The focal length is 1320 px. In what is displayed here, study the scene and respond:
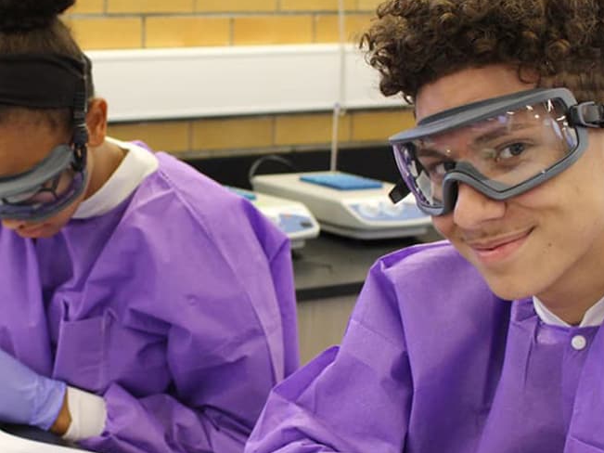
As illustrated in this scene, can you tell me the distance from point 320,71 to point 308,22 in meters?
0.15

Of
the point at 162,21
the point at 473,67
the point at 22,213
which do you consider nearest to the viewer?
the point at 473,67

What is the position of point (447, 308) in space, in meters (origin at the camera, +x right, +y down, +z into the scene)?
(0.18, 0.10, 1.66)

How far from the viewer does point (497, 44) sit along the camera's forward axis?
1.38 m

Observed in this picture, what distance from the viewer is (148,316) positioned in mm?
2028

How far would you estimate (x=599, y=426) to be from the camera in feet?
4.77

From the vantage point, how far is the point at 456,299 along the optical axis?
5.45ft

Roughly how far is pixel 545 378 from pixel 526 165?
29 cm

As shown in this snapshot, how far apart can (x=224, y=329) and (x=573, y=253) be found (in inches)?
28.4

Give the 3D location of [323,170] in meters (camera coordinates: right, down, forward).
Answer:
(0.06, -0.16, 3.65)

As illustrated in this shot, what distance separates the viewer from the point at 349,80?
3.59 metres

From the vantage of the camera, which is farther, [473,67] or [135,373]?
[135,373]

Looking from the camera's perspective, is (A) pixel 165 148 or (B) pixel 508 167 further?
(A) pixel 165 148

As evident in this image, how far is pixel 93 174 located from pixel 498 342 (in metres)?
0.73

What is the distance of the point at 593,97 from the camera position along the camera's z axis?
1431mm

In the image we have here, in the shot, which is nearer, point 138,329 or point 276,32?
point 138,329

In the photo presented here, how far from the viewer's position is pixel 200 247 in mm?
2053

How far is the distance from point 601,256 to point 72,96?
0.85 metres

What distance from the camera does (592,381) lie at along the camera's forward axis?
148 centimetres

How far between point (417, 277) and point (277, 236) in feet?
1.74

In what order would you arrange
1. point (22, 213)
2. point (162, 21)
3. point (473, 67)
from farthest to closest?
point (162, 21) → point (22, 213) → point (473, 67)

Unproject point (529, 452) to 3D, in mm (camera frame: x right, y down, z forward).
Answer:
(269, 267, 1570)

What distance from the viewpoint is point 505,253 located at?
1444mm
